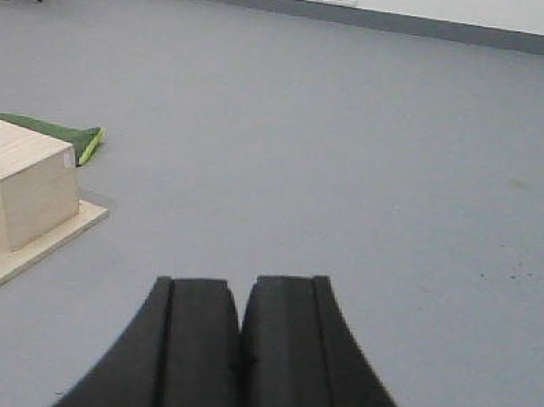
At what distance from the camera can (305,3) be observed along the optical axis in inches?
144.82

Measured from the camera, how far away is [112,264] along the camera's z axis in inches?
63.26

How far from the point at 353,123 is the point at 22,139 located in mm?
1181

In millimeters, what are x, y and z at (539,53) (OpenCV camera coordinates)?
(1258, -709, 3209)

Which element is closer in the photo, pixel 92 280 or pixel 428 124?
pixel 92 280

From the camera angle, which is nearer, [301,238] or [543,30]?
[301,238]

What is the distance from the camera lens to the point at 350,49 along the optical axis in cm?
318.0

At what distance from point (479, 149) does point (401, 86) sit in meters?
0.601

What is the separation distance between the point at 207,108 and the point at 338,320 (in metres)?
2.395

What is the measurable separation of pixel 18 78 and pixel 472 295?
1.993m

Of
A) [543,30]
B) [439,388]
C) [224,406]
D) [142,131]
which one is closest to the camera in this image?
[224,406]

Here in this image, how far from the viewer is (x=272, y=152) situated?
2176 millimetres

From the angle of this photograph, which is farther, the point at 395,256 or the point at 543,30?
the point at 543,30

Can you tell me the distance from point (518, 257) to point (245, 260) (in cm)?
67.7

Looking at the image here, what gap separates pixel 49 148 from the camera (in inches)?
64.74

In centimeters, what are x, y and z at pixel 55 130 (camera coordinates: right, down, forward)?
(-69.3, -23.4, 213.0)

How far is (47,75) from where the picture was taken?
2.738m

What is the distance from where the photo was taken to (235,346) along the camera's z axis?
11.5cm

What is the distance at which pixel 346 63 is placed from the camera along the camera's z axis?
2990 mm

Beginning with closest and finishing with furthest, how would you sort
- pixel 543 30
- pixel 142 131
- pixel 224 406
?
pixel 224 406 < pixel 142 131 < pixel 543 30

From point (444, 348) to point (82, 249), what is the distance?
86.8 centimetres

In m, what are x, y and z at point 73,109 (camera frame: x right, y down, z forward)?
(-0.722, -0.341, 2.417)

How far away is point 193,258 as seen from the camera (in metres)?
1.644
